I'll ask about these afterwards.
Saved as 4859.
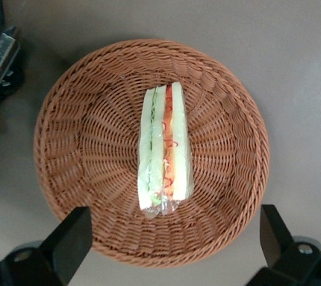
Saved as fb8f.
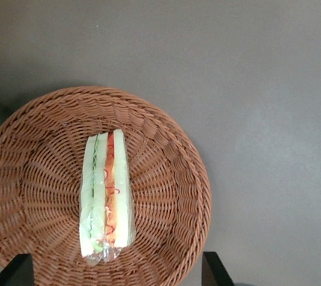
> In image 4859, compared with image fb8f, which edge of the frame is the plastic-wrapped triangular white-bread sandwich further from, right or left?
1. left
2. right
1. left
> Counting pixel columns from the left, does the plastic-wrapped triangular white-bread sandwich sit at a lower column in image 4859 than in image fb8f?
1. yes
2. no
2. no
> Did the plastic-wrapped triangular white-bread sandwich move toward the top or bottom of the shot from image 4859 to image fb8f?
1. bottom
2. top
1. bottom
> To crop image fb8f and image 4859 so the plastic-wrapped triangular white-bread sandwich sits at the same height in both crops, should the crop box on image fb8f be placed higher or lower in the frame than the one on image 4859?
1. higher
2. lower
2. lower
